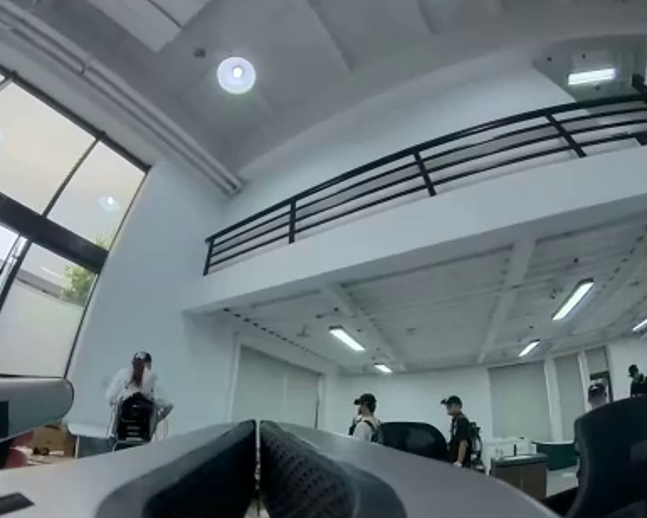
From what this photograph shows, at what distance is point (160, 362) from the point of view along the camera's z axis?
7.645 ft

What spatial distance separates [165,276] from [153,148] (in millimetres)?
1907

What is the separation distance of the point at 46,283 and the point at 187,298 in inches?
66.97

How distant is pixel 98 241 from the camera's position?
2260mm

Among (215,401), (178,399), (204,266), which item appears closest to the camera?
(178,399)

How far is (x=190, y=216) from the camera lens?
342.6cm

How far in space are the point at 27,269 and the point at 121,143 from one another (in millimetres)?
2231

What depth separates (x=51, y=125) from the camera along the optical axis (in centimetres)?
194.9

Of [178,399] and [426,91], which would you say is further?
[426,91]

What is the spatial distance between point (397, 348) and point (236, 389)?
10.072 feet

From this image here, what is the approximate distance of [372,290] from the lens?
288.4 centimetres

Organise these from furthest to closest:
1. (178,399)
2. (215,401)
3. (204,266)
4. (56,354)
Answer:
(204,266) → (215,401) → (178,399) → (56,354)

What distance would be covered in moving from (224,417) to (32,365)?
248.3 centimetres

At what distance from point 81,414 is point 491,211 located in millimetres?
3849

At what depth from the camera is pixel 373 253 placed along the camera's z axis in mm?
2034

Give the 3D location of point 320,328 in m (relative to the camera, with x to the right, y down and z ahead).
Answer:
(-0.031, 1.105, 3.958)

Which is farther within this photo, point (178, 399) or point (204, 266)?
point (204, 266)

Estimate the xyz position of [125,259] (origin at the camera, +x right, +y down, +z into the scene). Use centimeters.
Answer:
(-224.2, -6.5, 233.8)

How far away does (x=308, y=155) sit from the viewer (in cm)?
358.2

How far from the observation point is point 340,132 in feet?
11.494

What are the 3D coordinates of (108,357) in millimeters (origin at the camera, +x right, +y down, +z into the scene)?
(-2141, 949, 1818)

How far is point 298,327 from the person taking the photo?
12.908 feet
